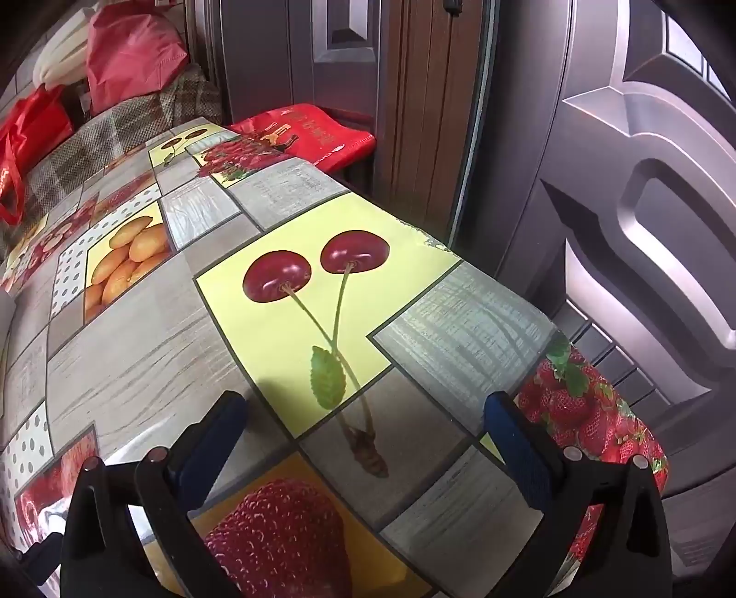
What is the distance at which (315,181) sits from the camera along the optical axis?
0.680 ft

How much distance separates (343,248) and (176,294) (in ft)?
0.344

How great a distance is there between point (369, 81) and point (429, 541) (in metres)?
0.613

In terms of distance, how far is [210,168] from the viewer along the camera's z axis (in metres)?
0.234

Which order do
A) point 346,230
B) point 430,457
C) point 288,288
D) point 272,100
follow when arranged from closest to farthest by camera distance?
point 430,457, point 288,288, point 346,230, point 272,100

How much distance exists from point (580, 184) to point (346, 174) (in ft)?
1.557

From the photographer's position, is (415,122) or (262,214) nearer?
(262,214)

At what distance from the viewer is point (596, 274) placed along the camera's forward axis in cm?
29.5

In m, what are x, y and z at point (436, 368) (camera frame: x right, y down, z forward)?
(0.031, 0.024, 0.118)

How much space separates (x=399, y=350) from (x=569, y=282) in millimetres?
365

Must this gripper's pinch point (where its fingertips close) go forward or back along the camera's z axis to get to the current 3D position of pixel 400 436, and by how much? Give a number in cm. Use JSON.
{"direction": "back", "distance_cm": 2.7}

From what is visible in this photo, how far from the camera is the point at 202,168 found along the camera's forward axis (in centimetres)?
23.6

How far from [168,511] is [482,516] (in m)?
0.106

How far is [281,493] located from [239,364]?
5.9cm

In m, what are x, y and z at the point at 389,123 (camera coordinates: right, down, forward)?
(0.030, -0.228, 0.289)

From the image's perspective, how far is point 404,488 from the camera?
0.091 m

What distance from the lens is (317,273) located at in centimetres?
15.1

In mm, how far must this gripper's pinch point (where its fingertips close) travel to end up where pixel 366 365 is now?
17

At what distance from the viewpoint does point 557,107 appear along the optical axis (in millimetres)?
217

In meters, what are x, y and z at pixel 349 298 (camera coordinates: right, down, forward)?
(-0.007, -0.006, 0.139)

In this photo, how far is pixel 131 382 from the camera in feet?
0.349

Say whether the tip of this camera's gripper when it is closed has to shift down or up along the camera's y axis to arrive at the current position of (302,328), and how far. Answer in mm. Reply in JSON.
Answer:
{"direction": "up", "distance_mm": 29}

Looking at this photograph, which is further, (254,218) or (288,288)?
(254,218)

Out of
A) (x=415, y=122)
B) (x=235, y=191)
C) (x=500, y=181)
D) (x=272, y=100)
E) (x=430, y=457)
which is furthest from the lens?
(x=272, y=100)

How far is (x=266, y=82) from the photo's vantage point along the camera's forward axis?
507 millimetres

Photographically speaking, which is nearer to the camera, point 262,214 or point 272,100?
point 262,214

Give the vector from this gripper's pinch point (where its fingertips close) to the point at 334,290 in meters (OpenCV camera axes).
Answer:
(-0.016, -0.047, 0.014)
